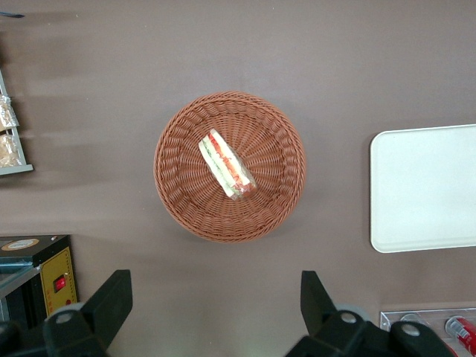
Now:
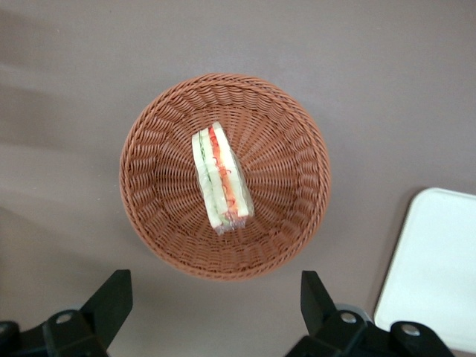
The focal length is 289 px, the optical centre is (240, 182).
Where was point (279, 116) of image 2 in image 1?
[254, 112]
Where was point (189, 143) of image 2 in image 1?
[197, 149]
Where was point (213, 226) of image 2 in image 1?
[229, 196]
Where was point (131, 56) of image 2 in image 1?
[140, 101]
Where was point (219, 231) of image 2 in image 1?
[234, 198]
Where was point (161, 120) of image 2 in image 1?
[174, 138]
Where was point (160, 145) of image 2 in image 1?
[177, 157]
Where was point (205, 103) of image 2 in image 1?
[201, 118]
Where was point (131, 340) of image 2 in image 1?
[194, 310]
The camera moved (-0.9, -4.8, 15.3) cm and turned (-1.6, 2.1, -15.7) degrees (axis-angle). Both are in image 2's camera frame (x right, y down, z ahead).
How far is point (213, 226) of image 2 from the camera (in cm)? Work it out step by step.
Same point in image 1: (229, 196)
Lens distortion: small
Corrected for the turn = (229, 196) rotated by (1.6, -2.1, 15.7) degrees = (216, 183)
Parallax in y = 183 - 226 = -43 px
Pixels from centre = 183 - 182 = 1 px
Depth = (focal length * move down - pixels from centre * move ahead) / parallax = (289 * (-4.8) - 1 * 15.3) / (-43) = (-1387.2 - 15.3) / (-43) = -1402.5 / (-43) = 32.6 cm
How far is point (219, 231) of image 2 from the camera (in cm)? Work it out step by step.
Same point in image 1: (234, 198)
Lens distortion: small
Corrected for the turn = (234, 198) rotated by (1.6, -2.1, 15.7) degrees = (221, 186)
Parallax in y = 186 - 231 = -45 px
Pixels from centre = 186 - 182 = 4 px
Depth = (focal length * move down - pixels from centre * move ahead) / parallax = (289 * (-4.8) - 4 * 15.3) / (-45) = (-1387.2 - 61.2) / (-45) = -1448.4 / (-45) = 32.2 cm
